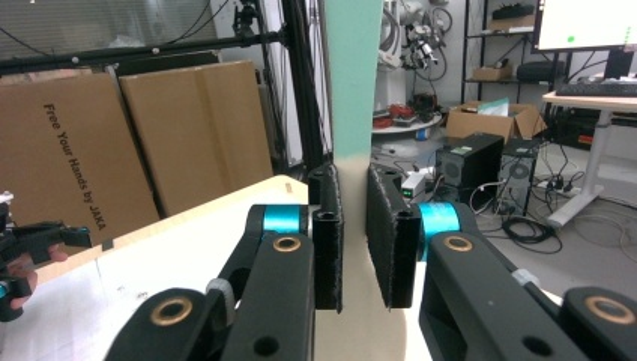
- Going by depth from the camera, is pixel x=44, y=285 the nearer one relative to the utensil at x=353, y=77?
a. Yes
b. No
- b
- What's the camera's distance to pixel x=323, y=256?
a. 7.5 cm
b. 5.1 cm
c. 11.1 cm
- a
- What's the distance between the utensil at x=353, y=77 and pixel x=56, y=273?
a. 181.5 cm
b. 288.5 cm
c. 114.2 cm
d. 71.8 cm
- d
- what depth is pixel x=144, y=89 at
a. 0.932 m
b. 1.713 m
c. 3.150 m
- b
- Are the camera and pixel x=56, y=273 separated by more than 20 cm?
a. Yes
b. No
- a
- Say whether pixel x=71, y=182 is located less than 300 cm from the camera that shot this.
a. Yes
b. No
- a
